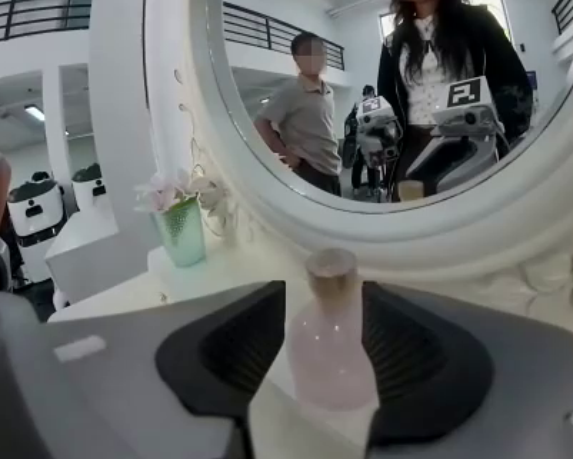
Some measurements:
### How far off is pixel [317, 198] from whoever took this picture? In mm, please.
about 226 millimeters

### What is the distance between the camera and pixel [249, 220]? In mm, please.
about 307 millimeters

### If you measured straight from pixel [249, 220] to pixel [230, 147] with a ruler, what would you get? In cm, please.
about 10.3 centimeters

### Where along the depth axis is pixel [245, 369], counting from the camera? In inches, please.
about 3.2 inches

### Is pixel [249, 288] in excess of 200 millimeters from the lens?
nope

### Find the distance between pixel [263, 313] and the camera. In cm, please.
about 9.6 centimeters

